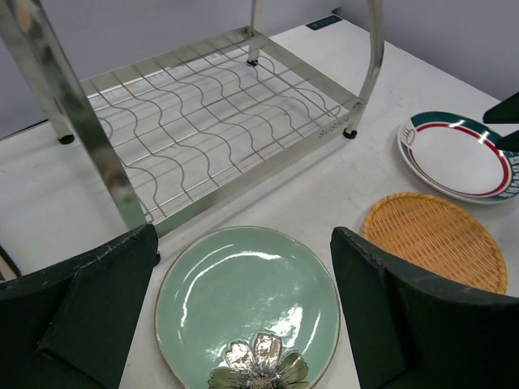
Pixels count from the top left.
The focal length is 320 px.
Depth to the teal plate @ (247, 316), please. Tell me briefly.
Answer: 355 millimeters or so.
